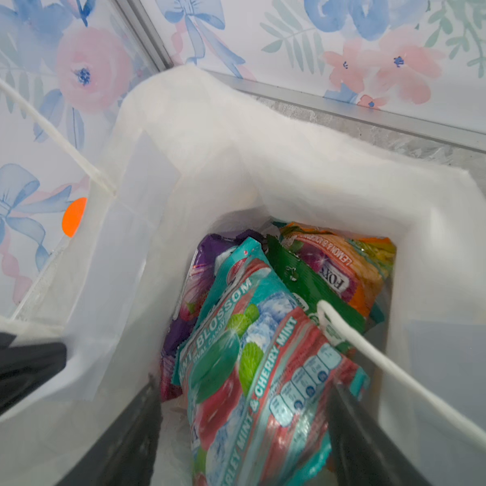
Prompt: Which should a helper touch first if told to work through the objects from right to left in this photo, the purple packet at (214, 245) or the green packet at (304, 282)?
Response: the green packet

Prompt: If the purple packet at (214, 245) were turned to face away from the green packet at (304, 282), which way would it face in the image, right or left?
Response: left

